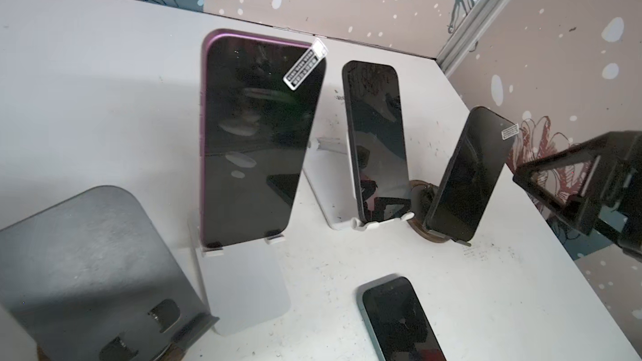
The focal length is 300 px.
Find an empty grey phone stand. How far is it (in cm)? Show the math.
Pixel: (82, 272)
Edge pixels: (34, 214), (162, 358)
Span in pixels = sqrt((162 - 34)**2 + (358 - 214)**2) = 193 px
Actual span ~ 9.6 cm
Depth = focal length * actual span / span in pixels = 300 * 9.6 / 193 = 14.9 cm
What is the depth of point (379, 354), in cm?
28.9
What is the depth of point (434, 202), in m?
0.364
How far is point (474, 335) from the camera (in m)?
0.354
